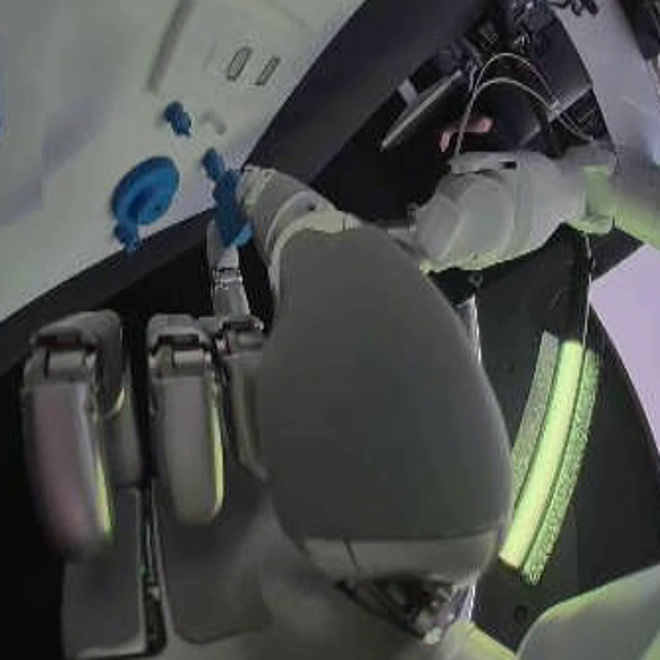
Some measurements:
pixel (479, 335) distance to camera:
229.7 cm
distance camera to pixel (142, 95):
9.9 cm
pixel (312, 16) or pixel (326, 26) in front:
Pixel (312, 16)
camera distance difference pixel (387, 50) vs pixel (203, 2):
20.5 cm
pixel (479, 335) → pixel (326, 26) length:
256.3 cm
